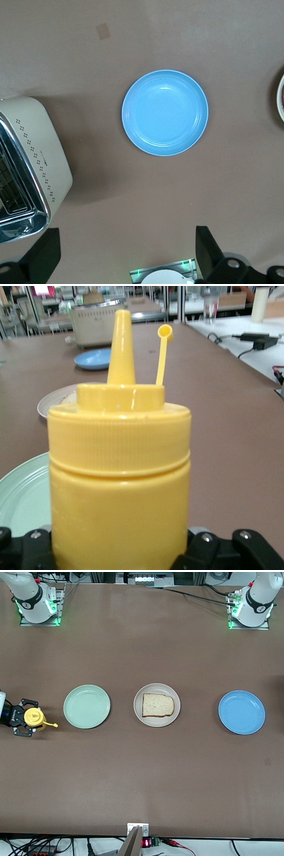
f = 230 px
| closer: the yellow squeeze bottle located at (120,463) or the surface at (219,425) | yellow squeeze bottle located at (120,463) |
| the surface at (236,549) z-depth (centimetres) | 10.0 |
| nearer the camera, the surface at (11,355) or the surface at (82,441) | surface at (82,441) |
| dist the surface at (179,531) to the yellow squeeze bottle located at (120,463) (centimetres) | 4.1 |
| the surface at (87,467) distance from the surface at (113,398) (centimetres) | 2.5 |
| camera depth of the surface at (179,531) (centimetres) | 9.3 |
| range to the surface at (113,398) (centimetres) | 8.0 |
